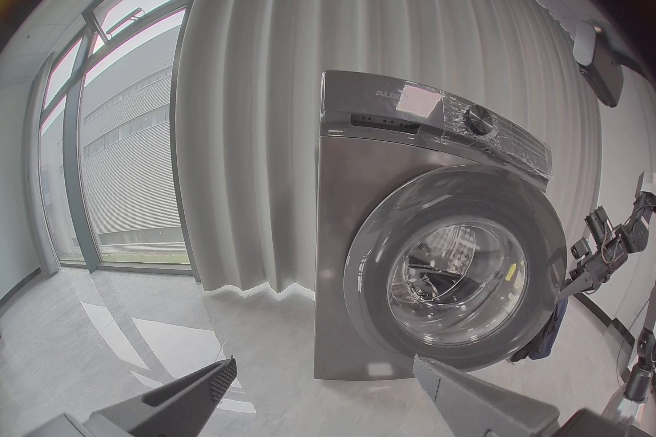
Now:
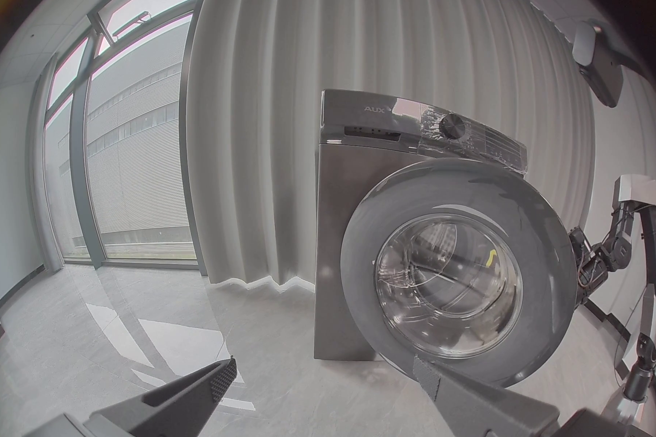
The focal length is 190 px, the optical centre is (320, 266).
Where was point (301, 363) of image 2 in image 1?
[300, 383]
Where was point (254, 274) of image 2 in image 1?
[251, 281]
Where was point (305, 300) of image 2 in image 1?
[304, 309]
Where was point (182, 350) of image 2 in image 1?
[173, 365]
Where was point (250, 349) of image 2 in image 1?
[245, 366]
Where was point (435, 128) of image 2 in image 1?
[459, 121]
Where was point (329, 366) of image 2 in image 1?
[330, 387]
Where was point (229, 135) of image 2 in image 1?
[220, 132]
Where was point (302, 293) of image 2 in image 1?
[301, 301]
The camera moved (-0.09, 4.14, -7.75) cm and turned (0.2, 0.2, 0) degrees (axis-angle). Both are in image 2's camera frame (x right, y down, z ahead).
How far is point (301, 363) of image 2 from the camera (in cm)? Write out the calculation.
Same point in image 1: (300, 383)
Lens distortion: too large to triangulate
Estimated depth ≈ 68.6 cm
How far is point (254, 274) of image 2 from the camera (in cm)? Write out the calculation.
Same point in image 1: (251, 281)
Lens distortion: small
With the camera's turn undone = (251, 281) rotated by (-0.2, -0.2, 0) degrees = (250, 282)
Parallax in y = 282 - 274 = 8 px, too small to triangulate
Estimated depth ≈ 112.1 cm
